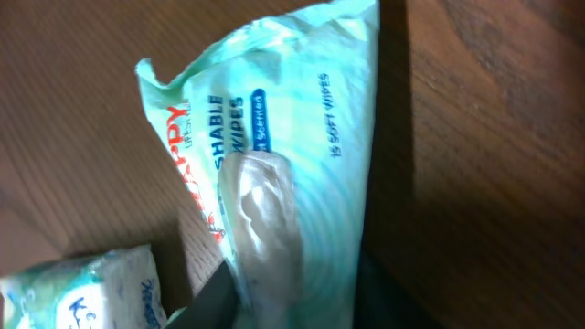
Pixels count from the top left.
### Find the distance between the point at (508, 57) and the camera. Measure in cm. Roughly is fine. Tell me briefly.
In camera coordinates, the point at (508, 57) has a depth of 8 cm.

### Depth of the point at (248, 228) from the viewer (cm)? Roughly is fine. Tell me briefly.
The range from the camera to the point at (248, 228) is 7 cm.

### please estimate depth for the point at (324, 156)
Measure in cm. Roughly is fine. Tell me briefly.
Relative to the camera, the point at (324, 156) sits at a depth of 7 cm.

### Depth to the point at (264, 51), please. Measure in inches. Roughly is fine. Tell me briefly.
From where the picture was taken, the point at (264, 51) is about 3 in away.

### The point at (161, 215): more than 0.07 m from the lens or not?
yep

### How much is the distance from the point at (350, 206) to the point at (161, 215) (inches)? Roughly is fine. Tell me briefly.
Measured point to point, the point at (350, 206) and the point at (161, 215) are 4 in apart.

